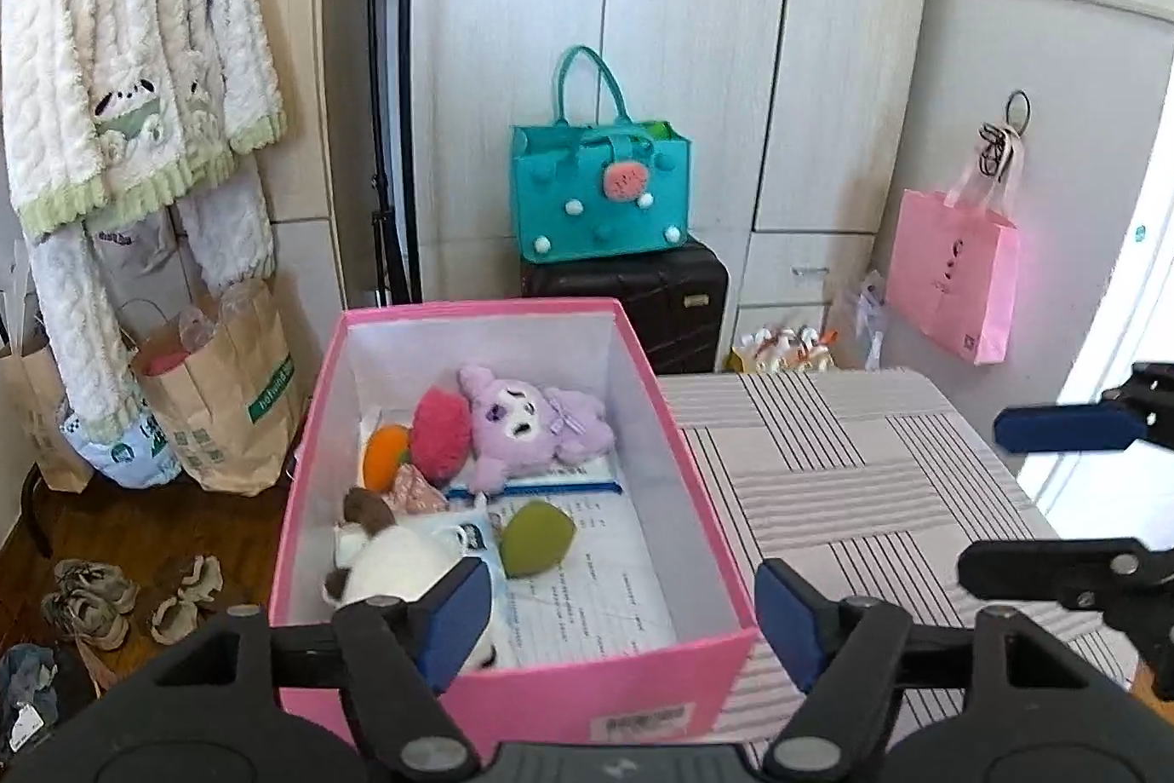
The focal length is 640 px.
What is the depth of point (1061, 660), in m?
0.073
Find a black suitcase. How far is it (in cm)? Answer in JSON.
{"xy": [672, 295], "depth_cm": 108.1}
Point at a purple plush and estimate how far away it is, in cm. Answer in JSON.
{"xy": [525, 429], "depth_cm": 43.3}
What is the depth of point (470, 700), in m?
0.231
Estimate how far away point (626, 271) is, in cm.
105.6
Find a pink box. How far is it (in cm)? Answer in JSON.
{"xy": [388, 356], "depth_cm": 44.4}
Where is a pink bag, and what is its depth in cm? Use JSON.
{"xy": [955, 252], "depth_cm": 104.2}
